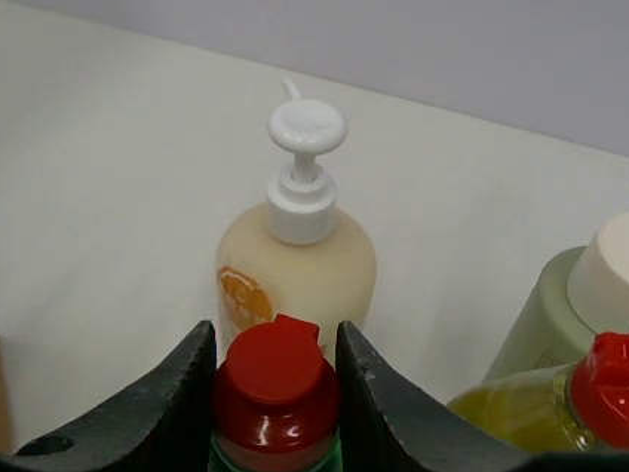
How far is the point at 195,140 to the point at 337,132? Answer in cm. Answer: ~31.0 centimetres
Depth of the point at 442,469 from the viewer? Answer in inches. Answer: ~2.4 inches
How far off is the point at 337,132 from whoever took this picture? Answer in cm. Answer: ~21.6 centimetres
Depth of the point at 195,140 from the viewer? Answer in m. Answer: ~0.502 metres
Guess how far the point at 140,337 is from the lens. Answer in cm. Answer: ~36.2 centimetres
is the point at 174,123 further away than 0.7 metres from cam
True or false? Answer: false
